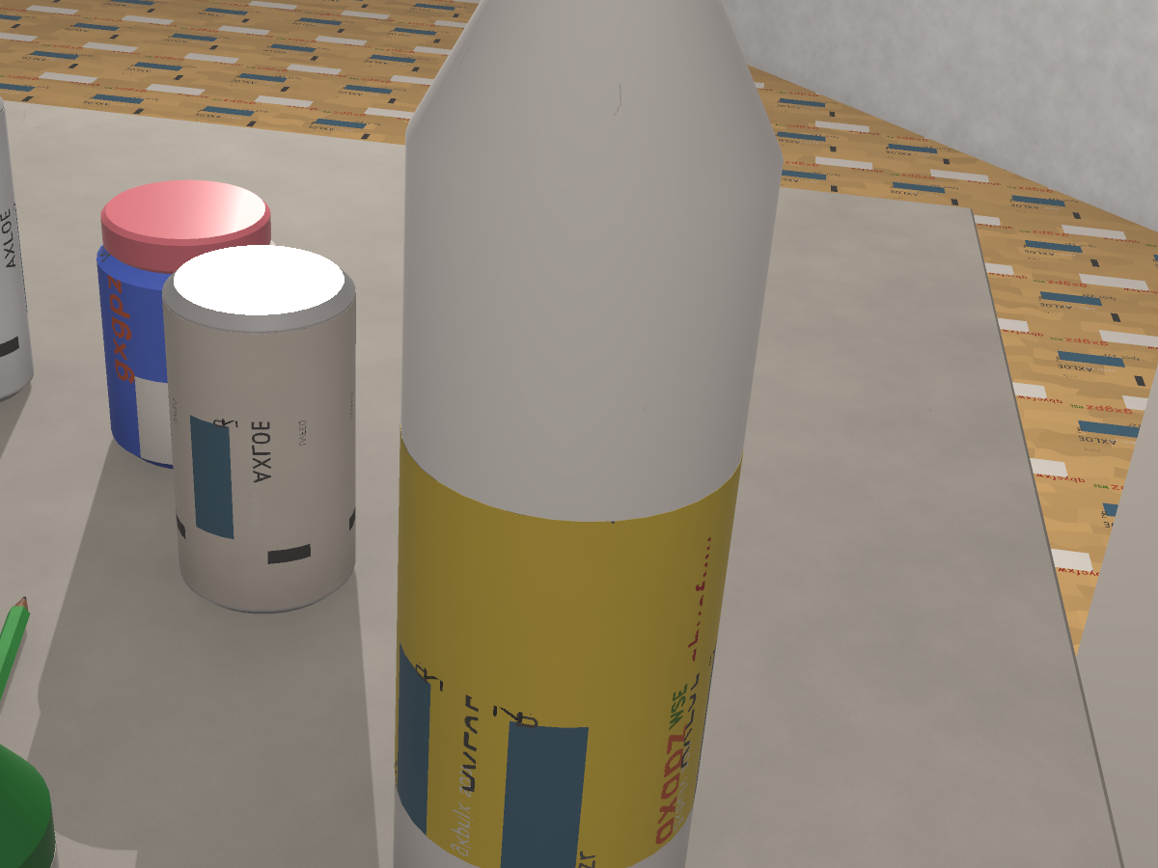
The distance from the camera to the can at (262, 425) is 54.9 centimetres.
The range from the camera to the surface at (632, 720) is 41.1 centimetres.
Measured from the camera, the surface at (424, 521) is 39.7 centimetres away.
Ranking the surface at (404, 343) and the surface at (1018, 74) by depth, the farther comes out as the surface at (1018, 74).
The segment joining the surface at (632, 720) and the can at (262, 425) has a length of 19.9 centimetres.
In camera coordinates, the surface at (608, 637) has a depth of 39.4 centimetres.
